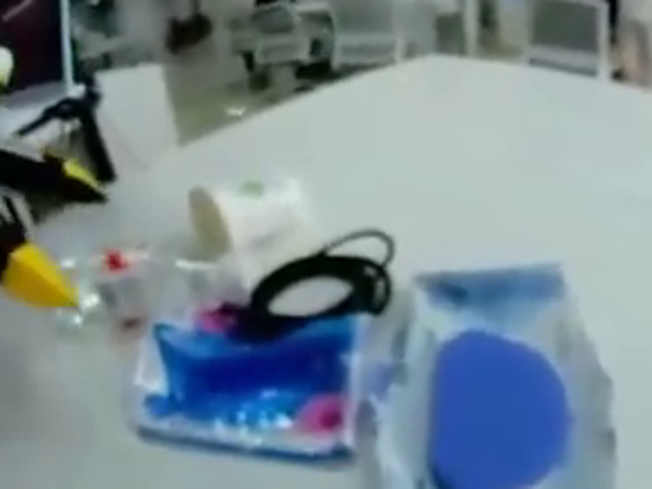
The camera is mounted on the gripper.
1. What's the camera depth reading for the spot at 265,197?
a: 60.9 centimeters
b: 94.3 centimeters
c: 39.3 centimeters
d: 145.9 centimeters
c
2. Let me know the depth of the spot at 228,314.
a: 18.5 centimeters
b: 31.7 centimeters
b
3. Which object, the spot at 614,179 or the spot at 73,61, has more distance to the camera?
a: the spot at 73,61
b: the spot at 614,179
a
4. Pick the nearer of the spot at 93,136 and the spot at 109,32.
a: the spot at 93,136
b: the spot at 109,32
a
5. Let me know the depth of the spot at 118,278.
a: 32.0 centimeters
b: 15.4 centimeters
a
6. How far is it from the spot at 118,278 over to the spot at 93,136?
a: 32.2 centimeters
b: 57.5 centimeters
b
